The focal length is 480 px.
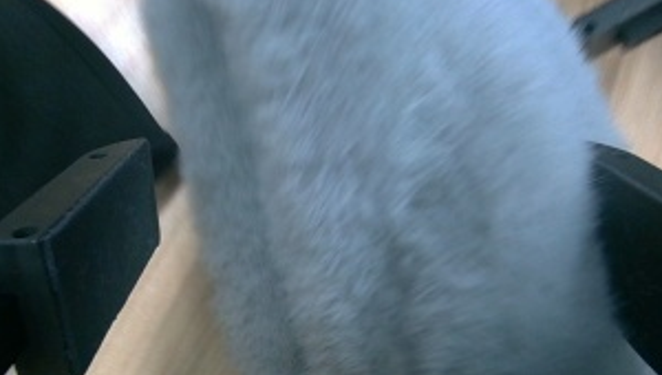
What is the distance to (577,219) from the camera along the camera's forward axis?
85mm

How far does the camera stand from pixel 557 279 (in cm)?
8.4

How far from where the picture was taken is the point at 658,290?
2.86 inches

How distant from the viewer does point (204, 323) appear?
0.12 metres

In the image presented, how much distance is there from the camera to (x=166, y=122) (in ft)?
0.44

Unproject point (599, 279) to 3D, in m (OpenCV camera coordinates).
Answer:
(0.046, 0.016, 0.084)

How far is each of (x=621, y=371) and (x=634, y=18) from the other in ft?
0.41

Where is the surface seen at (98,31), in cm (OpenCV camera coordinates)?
(-6.8, -4.6, 13.7)

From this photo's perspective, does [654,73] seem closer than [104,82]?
No

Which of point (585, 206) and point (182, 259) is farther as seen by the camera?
point (182, 259)

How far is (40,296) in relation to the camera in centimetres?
6.0

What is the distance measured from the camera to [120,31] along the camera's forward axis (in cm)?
13.8

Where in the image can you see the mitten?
(380, 184)

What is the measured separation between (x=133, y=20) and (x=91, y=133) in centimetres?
4.8

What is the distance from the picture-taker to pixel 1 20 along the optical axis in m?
0.11

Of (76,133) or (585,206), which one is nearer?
(585,206)

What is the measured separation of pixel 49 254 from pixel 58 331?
11 millimetres
